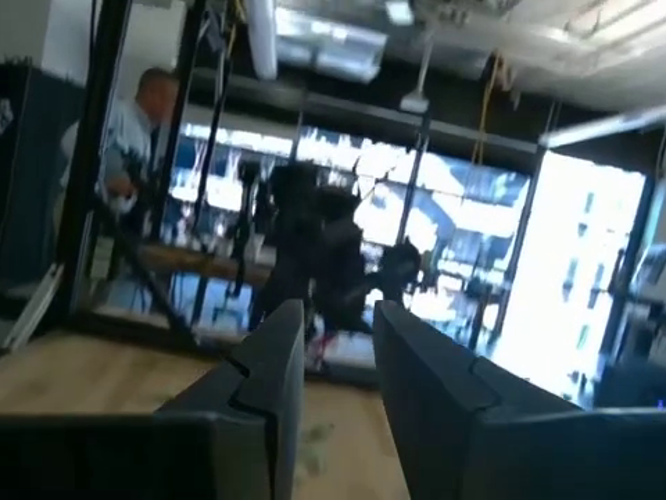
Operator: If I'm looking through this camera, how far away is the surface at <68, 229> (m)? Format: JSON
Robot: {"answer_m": 0.719}
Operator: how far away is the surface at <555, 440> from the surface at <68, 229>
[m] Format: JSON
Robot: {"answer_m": 0.819}
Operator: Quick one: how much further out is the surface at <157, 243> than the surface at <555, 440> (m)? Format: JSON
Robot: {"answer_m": 1.835}
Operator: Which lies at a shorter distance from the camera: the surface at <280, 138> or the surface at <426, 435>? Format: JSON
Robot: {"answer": "surface at <426, 435>"}
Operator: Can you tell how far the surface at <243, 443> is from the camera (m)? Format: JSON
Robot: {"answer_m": 0.048}
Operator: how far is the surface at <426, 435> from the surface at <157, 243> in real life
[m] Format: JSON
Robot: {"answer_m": 1.959}
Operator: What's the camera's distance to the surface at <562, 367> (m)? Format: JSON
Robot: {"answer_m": 4.251}
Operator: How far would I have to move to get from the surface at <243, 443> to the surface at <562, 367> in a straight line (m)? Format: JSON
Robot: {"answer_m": 4.818}
